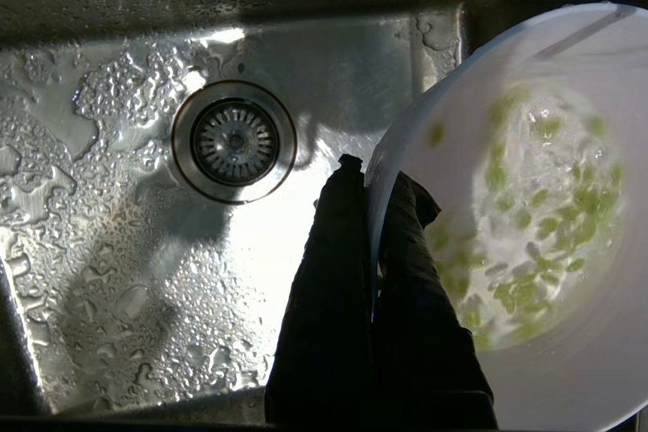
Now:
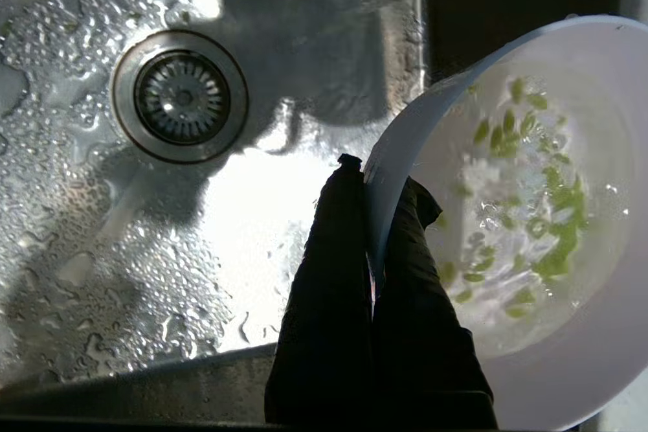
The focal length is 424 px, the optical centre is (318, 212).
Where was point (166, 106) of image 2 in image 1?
[219, 149]
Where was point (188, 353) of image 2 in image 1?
[232, 385]
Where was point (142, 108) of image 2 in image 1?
[197, 152]
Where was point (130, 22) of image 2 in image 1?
[191, 74]
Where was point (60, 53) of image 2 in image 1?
[127, 103]
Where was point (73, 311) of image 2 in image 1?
[127, 342]
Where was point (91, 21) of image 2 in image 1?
[156, 74]
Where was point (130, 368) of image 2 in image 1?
[177, 398]
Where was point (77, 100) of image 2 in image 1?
[140, 145]
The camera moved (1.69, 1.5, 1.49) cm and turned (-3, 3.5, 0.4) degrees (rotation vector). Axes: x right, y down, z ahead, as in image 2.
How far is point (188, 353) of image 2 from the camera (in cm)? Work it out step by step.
Match in image 1: (232, 385)
Lens distortion: small
Corrected for the turn = (232, 385) rotated by (3, -3.5, -0.4) degrees = (208, 363)
Shift in x = 208 − 188 = 20 px
Pixels from centre = 208 − 318 = -110 px
Depth = (focal length × move right − pixels from centre × move ahead) / shift = (424 × 1.69 − (-110) × 1.49) / 20 = (716.56 − (-163.9)) / 20 = 880.46 / 20 = 44.0 cm
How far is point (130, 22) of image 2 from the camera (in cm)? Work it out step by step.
Match in image 1: (191, 74)
Lens distortion: small
Corrected for the turn = (191, 74) rotated by (3, -3.5, -0.4) degrees = (158, 47)
Shift in x = 158 − 130 = 28 px
Pixels from centre = 158 − 318 = -160 px
Depth = (focal length × move right − pixels from centre × move ahead) / shift = (424 × 1.69 − (-160) × 1.49) / 28 = (716.56 − (-238.4)) / 28 = 954.96 / 28 = 34.1 cm
